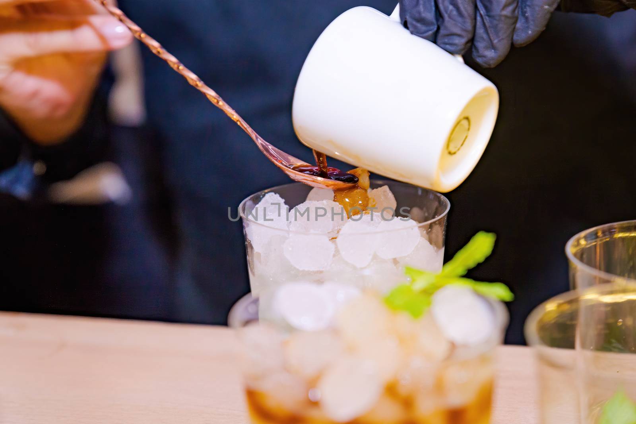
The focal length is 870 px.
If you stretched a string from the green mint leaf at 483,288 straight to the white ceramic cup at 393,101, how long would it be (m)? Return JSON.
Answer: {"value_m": 0.090}
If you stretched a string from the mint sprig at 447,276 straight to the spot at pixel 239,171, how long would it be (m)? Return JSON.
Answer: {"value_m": 0.251}
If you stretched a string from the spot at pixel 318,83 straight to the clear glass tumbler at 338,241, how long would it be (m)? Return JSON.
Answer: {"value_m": 0.065}
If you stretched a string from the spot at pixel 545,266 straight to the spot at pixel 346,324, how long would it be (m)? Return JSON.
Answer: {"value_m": 0.269}
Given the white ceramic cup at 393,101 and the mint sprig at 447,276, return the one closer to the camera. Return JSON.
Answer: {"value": "mint sprig"}
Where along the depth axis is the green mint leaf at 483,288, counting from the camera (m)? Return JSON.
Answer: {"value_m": 0.292}
